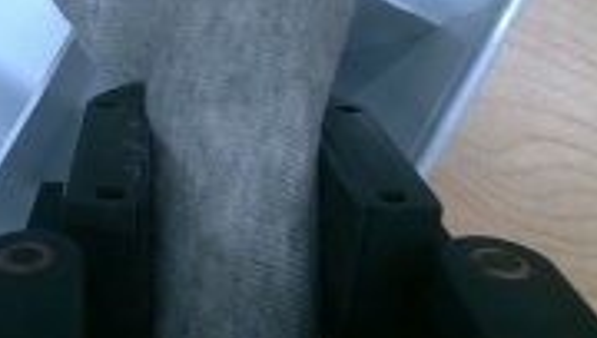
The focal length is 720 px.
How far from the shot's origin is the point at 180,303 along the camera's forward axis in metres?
0.081

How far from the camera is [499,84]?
20.6cm

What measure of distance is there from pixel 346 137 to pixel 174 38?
2.4 cm

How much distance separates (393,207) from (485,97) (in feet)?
0.453

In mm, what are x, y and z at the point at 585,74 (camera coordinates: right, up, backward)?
(76, 26, -212)

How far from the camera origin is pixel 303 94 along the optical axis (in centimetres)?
8.5

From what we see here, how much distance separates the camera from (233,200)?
8.2cm

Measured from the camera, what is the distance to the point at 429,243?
77mm

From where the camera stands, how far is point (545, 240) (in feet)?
0.694

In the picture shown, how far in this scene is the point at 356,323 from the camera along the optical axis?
7.9 cm

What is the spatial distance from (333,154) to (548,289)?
0.027 metres

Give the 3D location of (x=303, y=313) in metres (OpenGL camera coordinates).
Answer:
(0.000, -0.016, -0.083)

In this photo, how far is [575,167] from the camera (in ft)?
0.696

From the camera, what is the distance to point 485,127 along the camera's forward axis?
205 millimetres

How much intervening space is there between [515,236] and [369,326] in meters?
0.139

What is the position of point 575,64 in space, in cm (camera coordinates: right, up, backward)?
(7.3, 2.9, -21.1)
